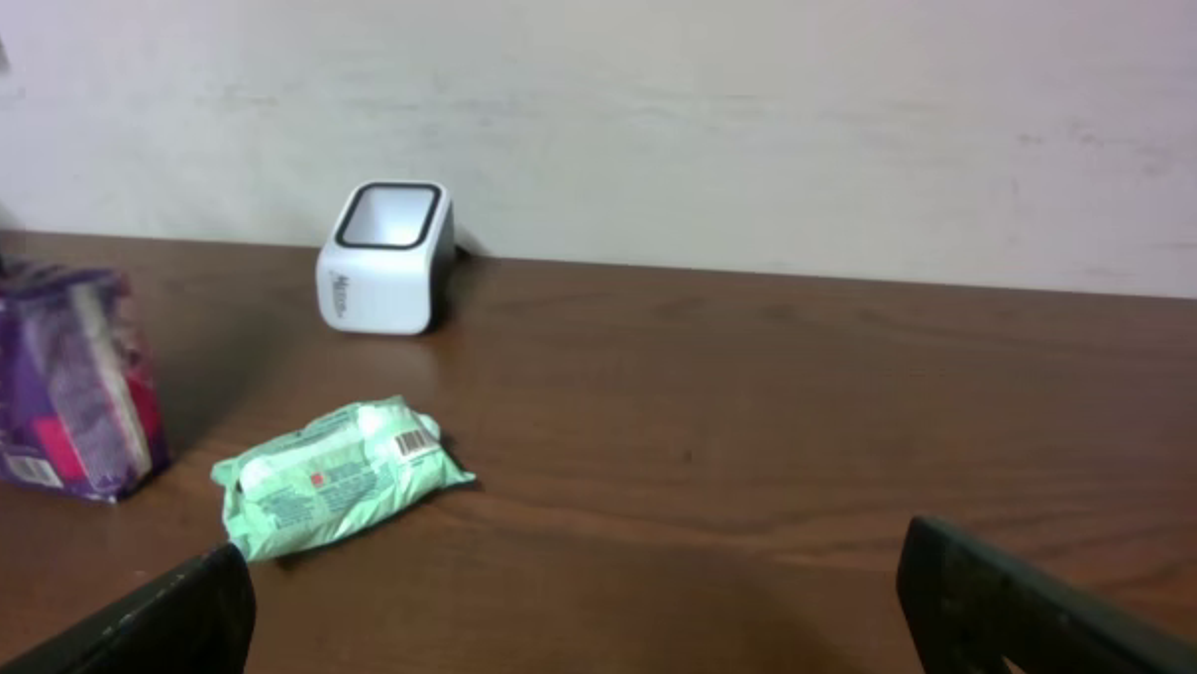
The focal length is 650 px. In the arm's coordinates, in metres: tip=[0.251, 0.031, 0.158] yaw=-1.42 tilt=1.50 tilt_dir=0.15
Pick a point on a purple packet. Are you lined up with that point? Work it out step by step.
Purple packet: at (42, 387)
Spot straight below the gripper: below the image
Gap right in the image ≈ -0.245 m
Gap up in the image ≈ 0.187 m
Image right, in the arm's axes = (cos(yaw), sin(yaw)) = (cos(-1.42), sin(-1.42)) = (0.150, -0.989)
Image up, in the arm's axes = (-sin(yaw), cos(yaw)) = (0.989, 0.150)
Move = gap right × image right + gap up × image up = -0.245 × (0.150, -0.989) + 0.187 × (0.989, 0.150) = (0.148, 0.270) m
Target = tip + move = (0.251, 0.031) + (0.148, 0.270) = (0.399, 0.301) m
Distance to move = √(0.148² + 0.270²) = 0.308 m
Lined up (within 0.02 m)? 0.308 ≥ 0.02, so no
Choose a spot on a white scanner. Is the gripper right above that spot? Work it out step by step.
White scanner: at (387, 256)
Spot straight below the gripper: below the image
Gap right in the image ≈ -0.128 m
Gap up in the image ≈ 0.381 m
Image right, in the arm's axes = (cos(yaw), sin(yaw)) = (cos(-1.42), sin(-1.42)) = (0.150, -0.989)
Image up, in the arm's axes = (-sin(yaw), cos(yaw)) = (0.989, 0.150)
Move = gap right × image right + gap up × image up = -0.128 × (0.150, -0.989) + 0.381 × (0.989, 0.150) = (0.358, 0.184) m
Target = tip + move = (0.251, 0.031) + (0.358, 0.184) = (0.609, 0.215) m
Distance to move = √(0.358² + 0.184²) = 0.403 m
Lined up (within 0.02 m)? 0.403 ≥ 0.02, so no
